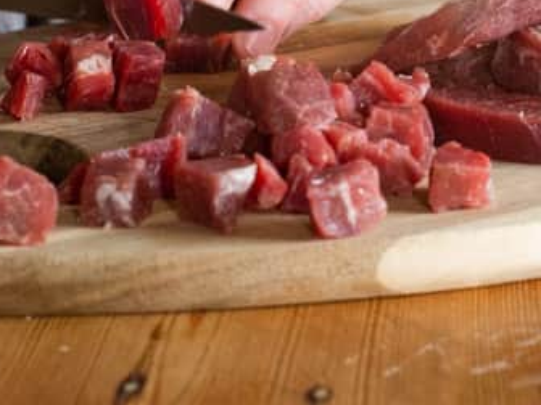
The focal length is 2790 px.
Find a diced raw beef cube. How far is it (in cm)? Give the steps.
Pixel: (203, 124)
Opposite edges: (163, 110), (245, 140)
Apparent size = sqrt((245 - 163)^2 + (140 - 110)^2) = 87 px
Real size ≈ 2.6 cm
Distance from the camera = focal length * real size / apparent size = 2790 * 2.6 / 87 = 83.4 cm
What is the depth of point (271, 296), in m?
0.784
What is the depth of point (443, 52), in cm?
89.4
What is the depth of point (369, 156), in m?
0.819
